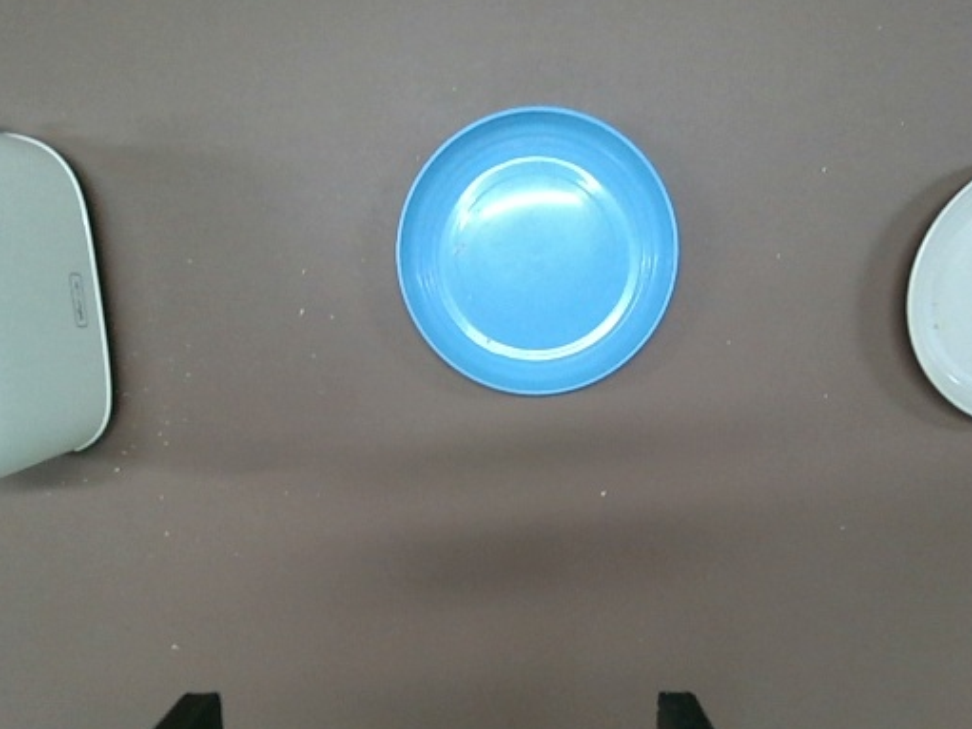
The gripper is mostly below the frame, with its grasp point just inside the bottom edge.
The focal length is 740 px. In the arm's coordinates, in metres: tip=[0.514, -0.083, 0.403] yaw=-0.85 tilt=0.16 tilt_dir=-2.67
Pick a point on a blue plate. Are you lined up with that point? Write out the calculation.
Blue plate: pixel (535, 248)
Going straight down, the gripper lands at: (495, 386)
Error right in the image ≈ 0.029 m
Error up in the image ≈ 0.098 m
Image right, in the arm's axes = (cos(yaw), sin(yaw)) = (cos(-0.85), sin(-0.85)) = (0.660, -0.751)
Image up, in the arm's axes = (-sin(yaw), cos(yaw)) = (0.751, 0.660)
Move = error right × image right + error up × image up = 0.029 × (0.660, -0.751) + 0.098 × (0.751, 0.660) = (0.093, 0.043) m
Target = tip + move = (0.514, -0.083) + (0.093, 0.043) = (0.607, -0.040) m
Length of the move = √(0.093² + 0.043²) = 0.102 m
Lined up (within 0.02 m)? 0.102 ≥ 0.02, so no
